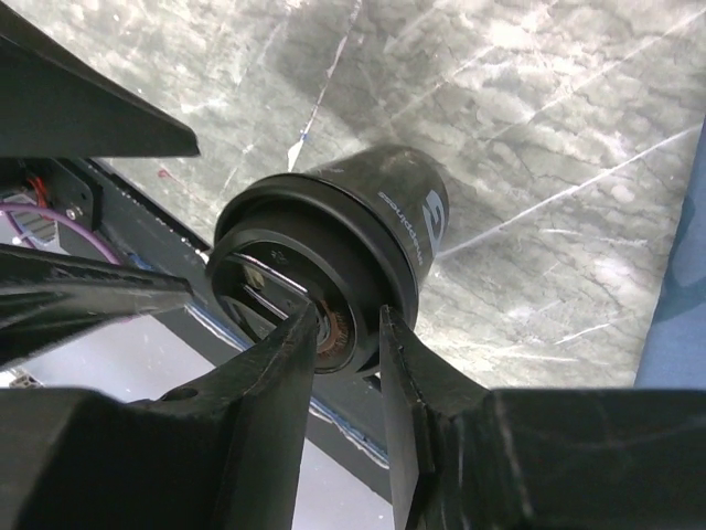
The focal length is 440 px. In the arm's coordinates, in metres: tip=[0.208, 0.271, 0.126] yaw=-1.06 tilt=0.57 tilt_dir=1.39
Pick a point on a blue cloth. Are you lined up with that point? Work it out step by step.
Blue cloth: pixel (673, 363)
Where the gripper would land: (347, 314)
Offset right in the picture ≈ 0.123 m
Offset up in the picture ≈ -0.059 m
Picture right, in the arm's axes = (cos(yaw), sin(yaw)) = (cos(-1.06), sin(-1.06)) = (0.489, -0.872)
Picture up, in the arm's axes = (-sin(yaw), cos(yaw)) = (0.872, 0.489)
Move = offset right × picture right + offset up × picture up = 0.123 × (0.489, -0.872) + (-0.059) × (0.872, 0.489) = (0.009, -0.136) m
Target = tip + move = (0.208, 0.271) + (0.009, -0.136) = (0.217, 0.135) m
Distance to move = √(0.009² + (-0.136)²) = 0.136 m
Lined up (within 0.02 m)? 0.136 ≥ 0.02, so no
